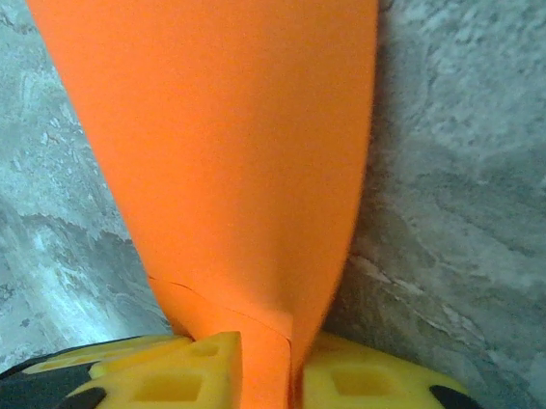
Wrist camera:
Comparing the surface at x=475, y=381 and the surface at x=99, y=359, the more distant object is the surface at x=99, y=359.
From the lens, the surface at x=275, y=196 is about 3in away.
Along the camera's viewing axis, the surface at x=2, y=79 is 8in out.
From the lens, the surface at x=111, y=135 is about 5in away.
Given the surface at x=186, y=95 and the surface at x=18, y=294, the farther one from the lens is the surface at x=18, y=294.
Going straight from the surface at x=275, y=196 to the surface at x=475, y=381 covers 2in.
